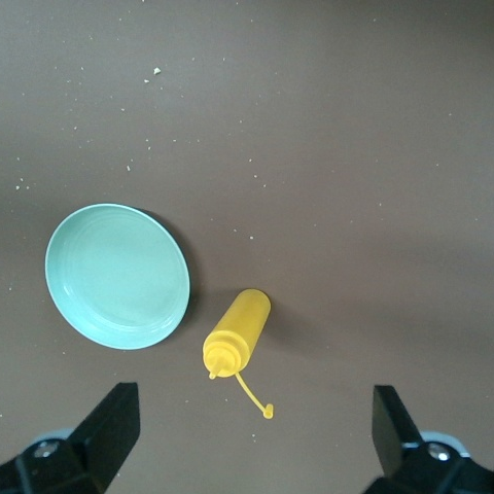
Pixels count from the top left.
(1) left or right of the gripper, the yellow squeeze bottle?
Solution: Left
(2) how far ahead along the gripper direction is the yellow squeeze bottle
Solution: Approximately 21.9 centimeters
